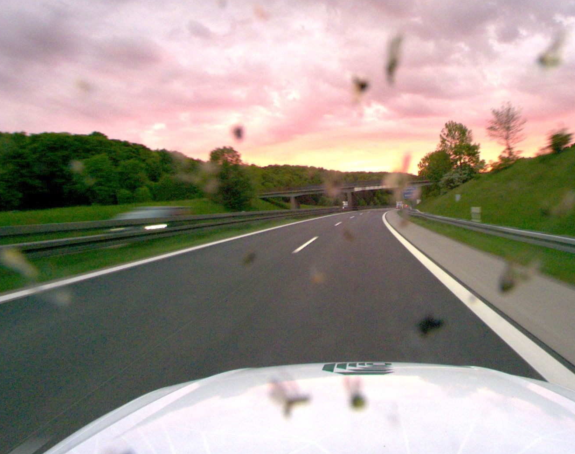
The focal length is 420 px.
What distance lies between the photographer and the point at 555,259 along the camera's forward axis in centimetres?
850

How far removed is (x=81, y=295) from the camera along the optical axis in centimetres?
800

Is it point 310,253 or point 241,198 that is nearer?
point 310,253

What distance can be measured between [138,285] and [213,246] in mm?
7669

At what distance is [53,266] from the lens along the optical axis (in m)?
11.3

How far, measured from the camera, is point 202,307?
667 cm

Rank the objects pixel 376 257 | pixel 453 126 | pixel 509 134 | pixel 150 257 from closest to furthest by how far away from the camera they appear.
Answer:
pixel 376 257 < pixel 150 257 < pixel 509 134 < pixel 453 126

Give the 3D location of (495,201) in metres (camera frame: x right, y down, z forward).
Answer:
(14.30, -1.70, 27.19)

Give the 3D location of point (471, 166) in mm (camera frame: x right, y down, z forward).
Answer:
(30734, -9777, 66331)

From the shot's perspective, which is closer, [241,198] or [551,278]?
[551,278]

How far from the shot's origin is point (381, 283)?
7.95 meters

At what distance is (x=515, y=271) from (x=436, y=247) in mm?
5453

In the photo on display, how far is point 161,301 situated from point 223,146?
7413 centimetres

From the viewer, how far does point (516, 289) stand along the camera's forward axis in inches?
274

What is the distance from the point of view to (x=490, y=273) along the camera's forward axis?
854cm

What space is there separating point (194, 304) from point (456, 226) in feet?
54.2

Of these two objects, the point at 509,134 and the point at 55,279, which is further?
the point at 509,134

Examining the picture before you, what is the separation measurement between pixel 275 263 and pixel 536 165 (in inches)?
1232

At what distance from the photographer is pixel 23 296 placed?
8.12 metres

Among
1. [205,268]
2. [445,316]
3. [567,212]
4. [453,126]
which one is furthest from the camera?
[453,126]

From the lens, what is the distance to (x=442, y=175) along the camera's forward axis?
68.6 meters

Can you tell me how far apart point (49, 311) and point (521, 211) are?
65.4 feet

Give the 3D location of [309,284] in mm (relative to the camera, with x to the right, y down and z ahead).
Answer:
(476, 1077, 8202)
